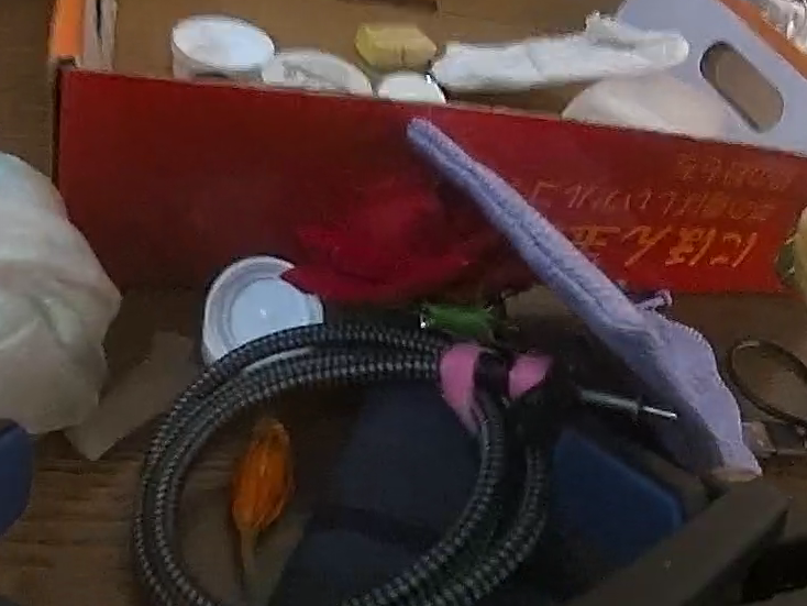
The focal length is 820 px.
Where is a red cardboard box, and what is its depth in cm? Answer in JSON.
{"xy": [181, 178], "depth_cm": 20.9}
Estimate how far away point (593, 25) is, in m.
0.351
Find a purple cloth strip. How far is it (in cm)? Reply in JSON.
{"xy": [676, 372], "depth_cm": 13.4}
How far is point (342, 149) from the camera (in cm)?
21.0
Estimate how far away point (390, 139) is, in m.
0.209
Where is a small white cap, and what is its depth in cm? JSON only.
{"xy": [249, 303], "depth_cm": 21.2}
